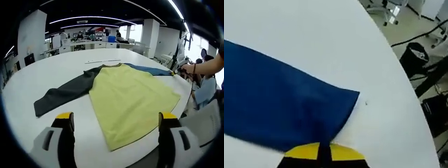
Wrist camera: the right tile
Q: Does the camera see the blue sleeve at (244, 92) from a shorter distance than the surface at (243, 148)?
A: No
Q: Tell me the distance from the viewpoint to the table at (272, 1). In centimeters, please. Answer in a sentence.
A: From the lens, the table at (272, 1) is about 26.4 centimeters away.
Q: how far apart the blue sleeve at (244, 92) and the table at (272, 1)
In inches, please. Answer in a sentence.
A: The Euclidean distance from the blue sleeve at (244, 92) to the table at (272, 1) measures 9.3 inches.
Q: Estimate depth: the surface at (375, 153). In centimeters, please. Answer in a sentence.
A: The surface at (375, 153) has a depth from the camera of 13.6 centimeters.
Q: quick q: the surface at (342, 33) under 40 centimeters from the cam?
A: Yes
